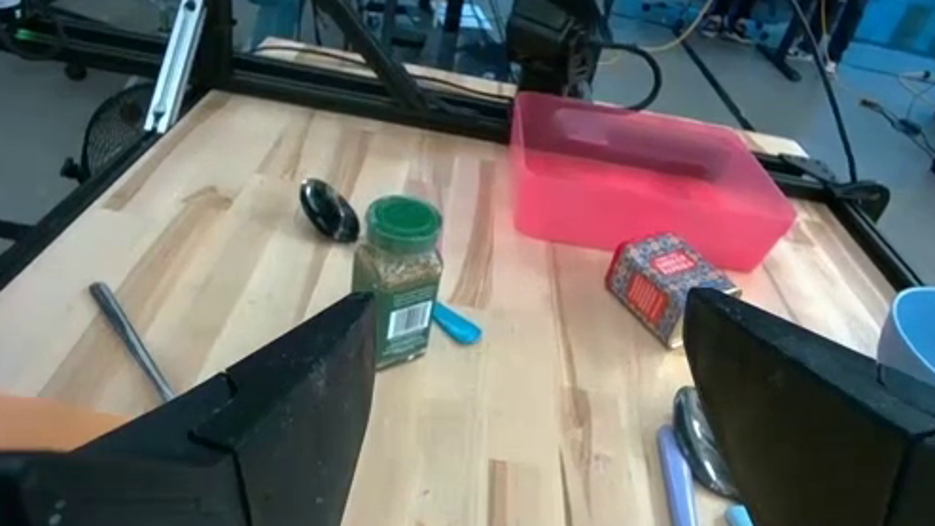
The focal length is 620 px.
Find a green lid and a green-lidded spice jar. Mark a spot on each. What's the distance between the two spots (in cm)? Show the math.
Green lid: at (404, 220), depth ≈ 36.3 cm
Green-lidded spice jar: at (400, 263), depth ≈ 34.8 cm
Offset in the image plane ≈ 2.4 cm
Depth offset = 36.3 - 34.8 = 1.5 cm
Distance = √(offset in the image plane² + depth offset²) = √(2.4² + 1.5²) = 2.8 cm
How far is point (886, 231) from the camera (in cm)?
256.4
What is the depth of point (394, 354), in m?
0.39
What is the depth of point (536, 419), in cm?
38.8
